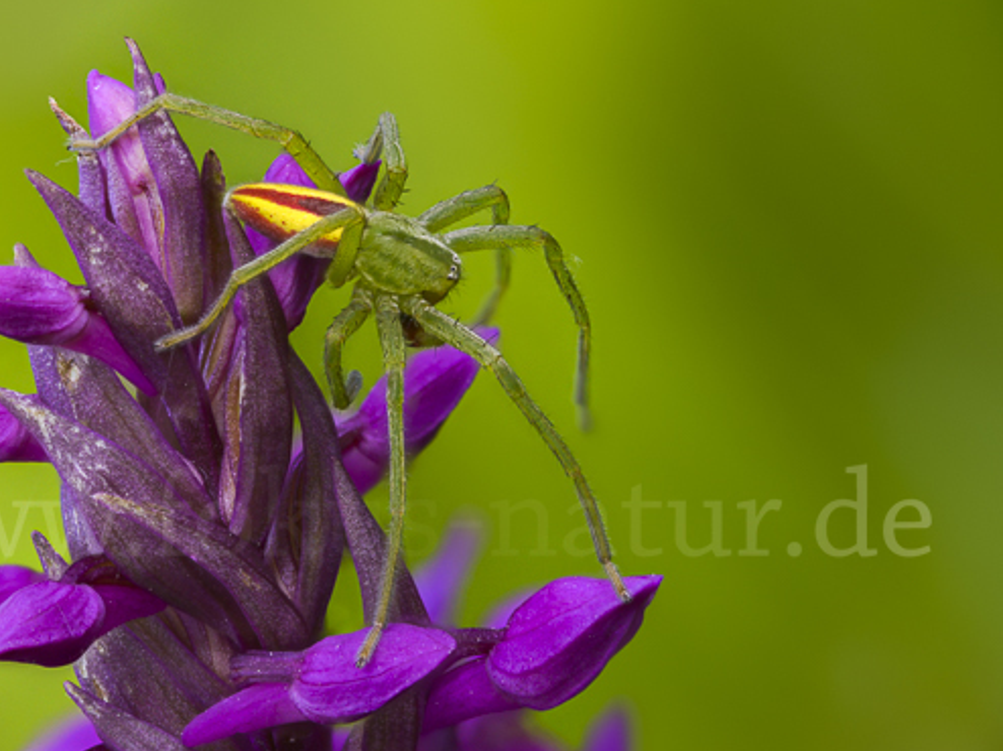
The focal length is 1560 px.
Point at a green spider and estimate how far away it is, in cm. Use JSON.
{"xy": [390, 289], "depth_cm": 7.1}
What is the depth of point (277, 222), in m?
0.060
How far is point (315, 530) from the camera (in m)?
0.055
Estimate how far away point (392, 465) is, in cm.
6.2
